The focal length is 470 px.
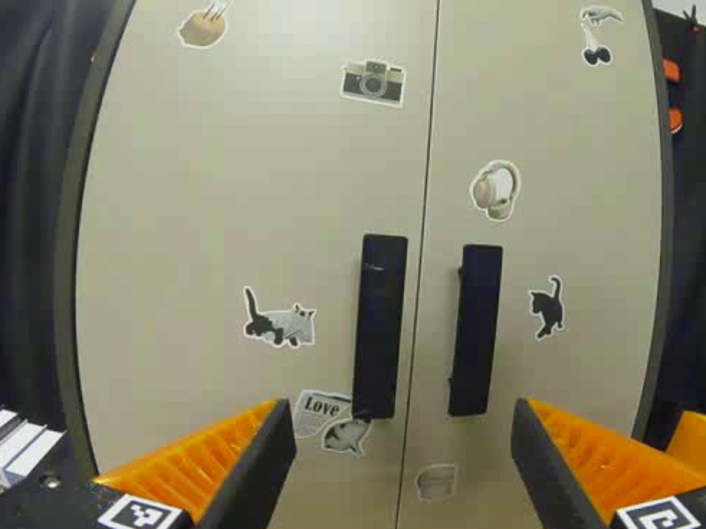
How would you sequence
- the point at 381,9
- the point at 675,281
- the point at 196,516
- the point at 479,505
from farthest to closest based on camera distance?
1. the point at 675,281
2. the point at 479,505
3. the point at 381,9
4. the point at 196,516

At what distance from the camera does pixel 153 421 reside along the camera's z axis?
0.31m

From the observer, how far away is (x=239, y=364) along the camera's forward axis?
0.32 metres

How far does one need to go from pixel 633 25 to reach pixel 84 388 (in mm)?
636

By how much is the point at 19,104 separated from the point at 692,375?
174.0 centimetres

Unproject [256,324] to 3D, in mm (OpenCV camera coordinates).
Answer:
(-68, 49, 317)

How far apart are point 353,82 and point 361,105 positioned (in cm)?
2.2

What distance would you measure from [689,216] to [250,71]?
3.461 ft

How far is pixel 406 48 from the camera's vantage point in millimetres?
322

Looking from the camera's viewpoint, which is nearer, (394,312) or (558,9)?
(394,312)

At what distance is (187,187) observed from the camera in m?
0.30

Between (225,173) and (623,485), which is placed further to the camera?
(225,173)

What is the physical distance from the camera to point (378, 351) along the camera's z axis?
0.30m

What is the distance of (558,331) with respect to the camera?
35.8 cm

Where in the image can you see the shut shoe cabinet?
(365, 223)

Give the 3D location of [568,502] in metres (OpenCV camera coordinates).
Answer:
(0.048, 0.068, 0.088)

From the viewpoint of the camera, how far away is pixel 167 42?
0.945 ft

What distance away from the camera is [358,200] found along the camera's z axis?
323mm
